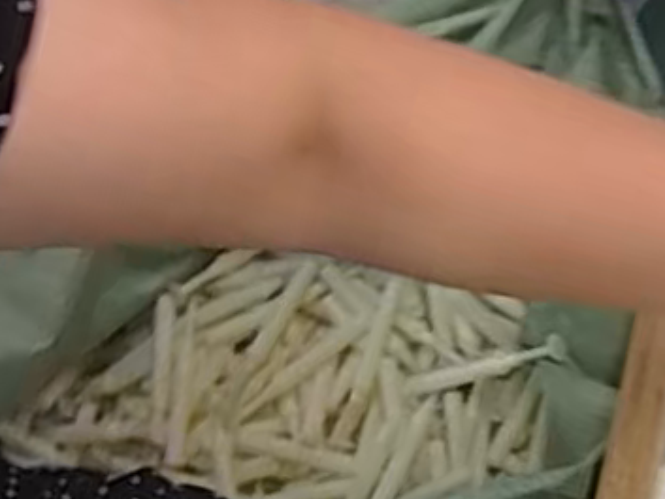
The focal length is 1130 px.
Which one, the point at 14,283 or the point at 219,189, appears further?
the point at 14,283

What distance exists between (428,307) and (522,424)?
0.388ft

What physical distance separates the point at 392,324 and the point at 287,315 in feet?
0.263

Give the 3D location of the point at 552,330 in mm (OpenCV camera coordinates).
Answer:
(148, 54, 751)

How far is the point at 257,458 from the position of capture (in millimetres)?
824

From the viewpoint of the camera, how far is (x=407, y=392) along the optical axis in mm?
820

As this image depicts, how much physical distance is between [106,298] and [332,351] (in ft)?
0.561

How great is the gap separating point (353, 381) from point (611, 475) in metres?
0.418

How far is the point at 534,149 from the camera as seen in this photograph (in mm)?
343

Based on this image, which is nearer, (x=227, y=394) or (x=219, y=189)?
(x=219, y=189)

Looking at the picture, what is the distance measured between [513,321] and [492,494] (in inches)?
10.77

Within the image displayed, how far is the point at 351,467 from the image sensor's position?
80.2cm

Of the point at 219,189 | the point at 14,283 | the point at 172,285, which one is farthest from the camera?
the point at 172,285

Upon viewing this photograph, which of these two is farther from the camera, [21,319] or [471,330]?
[471,330]

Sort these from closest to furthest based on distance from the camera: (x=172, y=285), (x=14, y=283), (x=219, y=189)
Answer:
(x=219, y=189) → (x=14, y=283) → (x=172, y=285)

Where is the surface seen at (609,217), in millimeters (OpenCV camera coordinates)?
(84, -10, 341)

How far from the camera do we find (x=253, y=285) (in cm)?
86.0

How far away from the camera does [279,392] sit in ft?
2.722

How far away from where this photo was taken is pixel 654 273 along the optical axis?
0.346 metres

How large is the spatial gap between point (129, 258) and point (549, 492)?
14.67 inches

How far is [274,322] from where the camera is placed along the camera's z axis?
848 mm

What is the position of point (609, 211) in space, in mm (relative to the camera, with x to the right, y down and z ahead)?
(84, -11, 341)

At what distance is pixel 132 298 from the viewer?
0.853 metres
